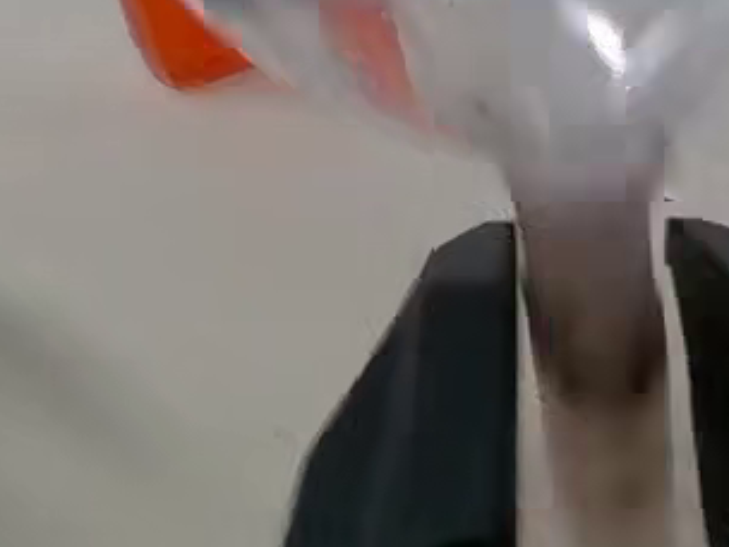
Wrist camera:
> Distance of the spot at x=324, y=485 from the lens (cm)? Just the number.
6.8
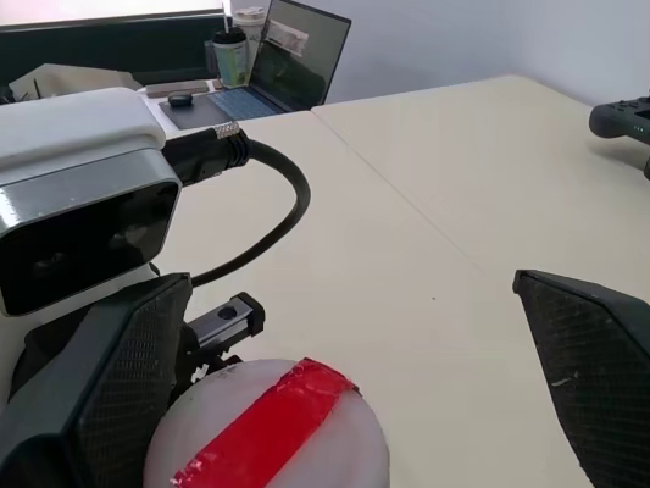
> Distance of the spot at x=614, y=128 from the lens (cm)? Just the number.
56.4
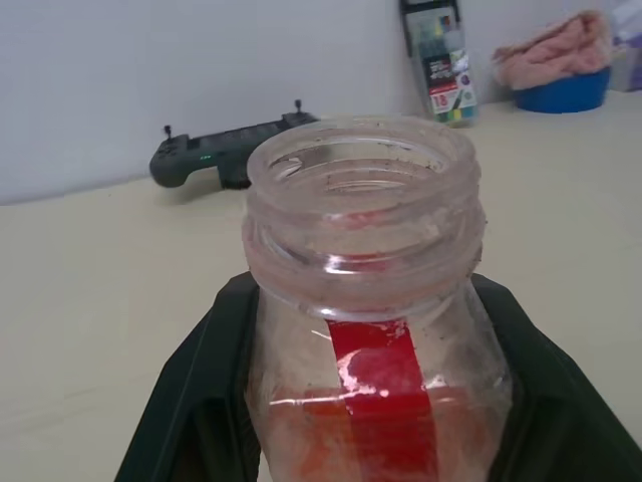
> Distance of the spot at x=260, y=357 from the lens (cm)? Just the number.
6.7
